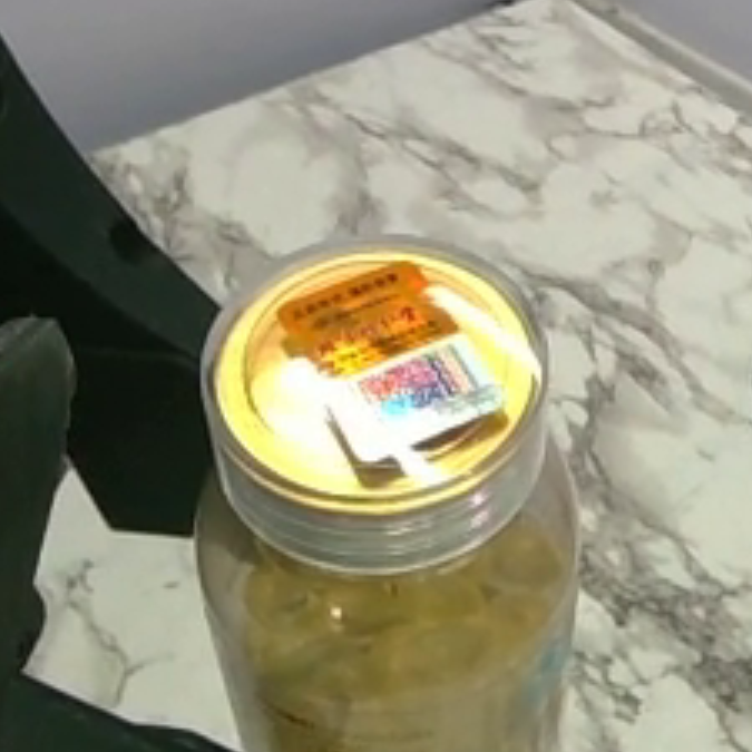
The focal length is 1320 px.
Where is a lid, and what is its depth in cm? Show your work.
Location: (369, 382)
Edge pixels: (208, 404), (539, 404)
Apparent span = 539 − 208 = 331 px
Physical span ≈ 3.7 cm
Depth = focal length × physical span / apparent span = 1320 × 3.7 / 331 = 14.8 cm
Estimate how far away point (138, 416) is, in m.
0.214
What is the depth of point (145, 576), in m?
0.523
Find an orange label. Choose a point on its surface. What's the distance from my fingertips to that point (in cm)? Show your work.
Where the fingertips would meet: pixel (413, 342), depth ≈ 14.9 cm
Orange label: pixel (376, 315), depth ≈ 15.3 cm
Ahead = object depth − fingertip depth = 15.3 − 14.9 = 0.4 cm
Right of the fingertips ≈ -0.5 cm
Down from the fingertips ≈ -0.3 cm
Distance = √(ahead² + right² + down²) = √(0.4² + (-0.5)² + (-0.3)²) = 0.7 cm
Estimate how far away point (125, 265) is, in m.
0.202
